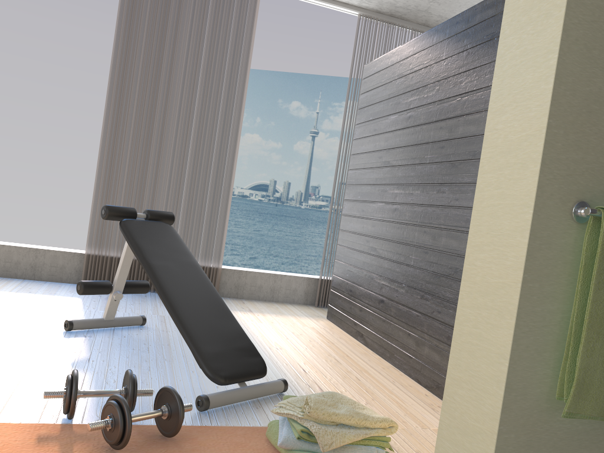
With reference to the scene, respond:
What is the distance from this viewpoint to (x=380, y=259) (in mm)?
3603

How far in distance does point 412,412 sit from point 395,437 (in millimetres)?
354

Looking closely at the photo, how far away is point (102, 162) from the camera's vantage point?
14.0 feet

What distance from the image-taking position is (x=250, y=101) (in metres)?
35.2

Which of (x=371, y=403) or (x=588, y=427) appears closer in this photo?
(x=588, y=427)

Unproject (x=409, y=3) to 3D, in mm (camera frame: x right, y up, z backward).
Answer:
(922, 1917, -4503)

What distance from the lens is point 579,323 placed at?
3.47ft

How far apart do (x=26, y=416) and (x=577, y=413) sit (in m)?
1.77

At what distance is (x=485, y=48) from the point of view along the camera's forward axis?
2764 mm

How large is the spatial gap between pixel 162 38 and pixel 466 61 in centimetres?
257

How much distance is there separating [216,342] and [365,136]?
7.59 ft

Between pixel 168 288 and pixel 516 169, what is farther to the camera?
pixel 168 288

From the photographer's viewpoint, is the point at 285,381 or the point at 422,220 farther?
the point at 422,220

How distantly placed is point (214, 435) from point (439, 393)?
4.37 feet

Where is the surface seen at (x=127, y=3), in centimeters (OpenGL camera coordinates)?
(-140, 179, -420)

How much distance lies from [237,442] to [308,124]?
33.2 meters

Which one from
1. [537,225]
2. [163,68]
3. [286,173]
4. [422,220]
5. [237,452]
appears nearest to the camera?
[537,225]

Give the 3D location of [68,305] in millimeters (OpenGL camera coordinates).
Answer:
(-1586, -539, -3557)

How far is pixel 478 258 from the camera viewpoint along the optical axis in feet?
3.90

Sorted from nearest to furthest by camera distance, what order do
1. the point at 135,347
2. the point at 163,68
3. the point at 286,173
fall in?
1. the point at 135,347
2. the point at 163,68
3. the point at 286,173

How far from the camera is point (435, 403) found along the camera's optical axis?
266 centimetres

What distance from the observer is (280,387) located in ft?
7.99

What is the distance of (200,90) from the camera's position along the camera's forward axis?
4.43 m
